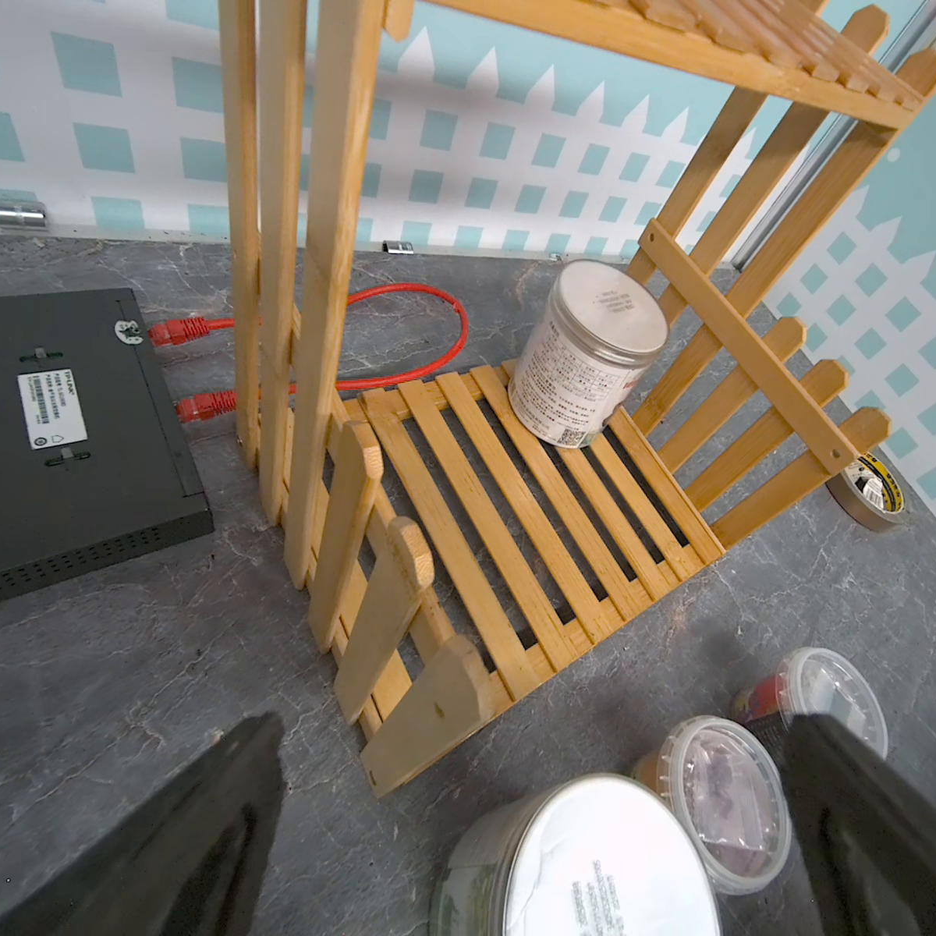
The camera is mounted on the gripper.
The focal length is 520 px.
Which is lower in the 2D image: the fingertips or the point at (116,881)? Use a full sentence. In the 2D image, the point at (116,881) appears lower than the fingertips.
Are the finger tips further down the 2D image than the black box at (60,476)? Yes.
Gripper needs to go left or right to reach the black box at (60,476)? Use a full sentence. The black box at (60,476) is positioned to the gripper's left.
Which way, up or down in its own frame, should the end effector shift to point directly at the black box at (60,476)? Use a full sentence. In the end effector's frame, pointing straight at the black box at (60,476) requires the gripper to move down.
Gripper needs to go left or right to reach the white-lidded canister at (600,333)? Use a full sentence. The white-lidded canister at (600,333) is positioned to the gripper's right.
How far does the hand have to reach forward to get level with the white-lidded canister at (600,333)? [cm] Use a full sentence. Along the gripper's pointing direction, the white-lidded canister at (600,333) lies ahead of the fingertips by 26.5 cm.
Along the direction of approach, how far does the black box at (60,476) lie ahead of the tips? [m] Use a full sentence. The forward offset of the black box at (60,476) from the gripper's fingertips along the tool axis is 0.157 m.
